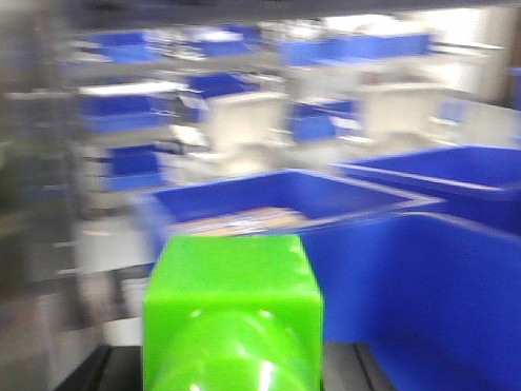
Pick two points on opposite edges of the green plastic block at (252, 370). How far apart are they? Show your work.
True size ≈ 3.0 cm
Endpoints: (144, 370), (319, 370)
Size in pixels = 319 - 144 = 175 px
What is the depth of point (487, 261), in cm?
54.7
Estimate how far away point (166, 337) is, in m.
0.091
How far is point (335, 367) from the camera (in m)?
0.099
